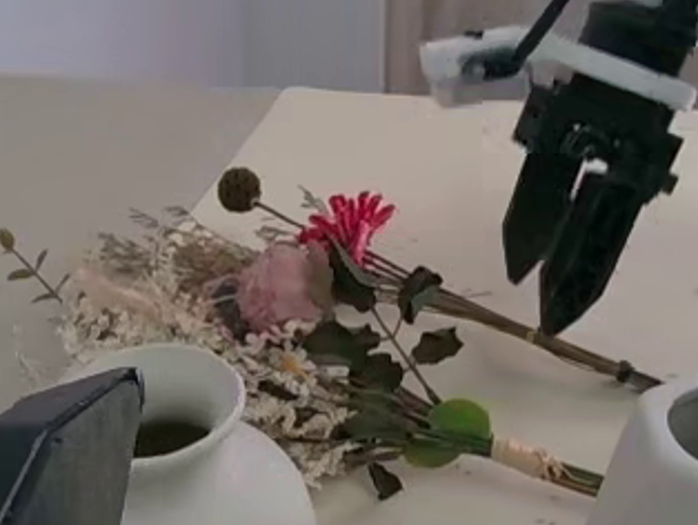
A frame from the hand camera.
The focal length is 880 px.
Q: What's the depth of the spot at pixel (359,337) in this frame?
A: Estimated at 340 millimeters.
Q: distance camera the spot at pixel (330,374)
A: 337 millimeters, roughly.
Q: How far is the spot at pixel (359,337) located from the spot at pixel (274,432)?
A: They're about 50 millimeters apart.
Q: The spot at pixel (416,492) to the spot at pixel (476,414), how far?
A: 47 millimeters
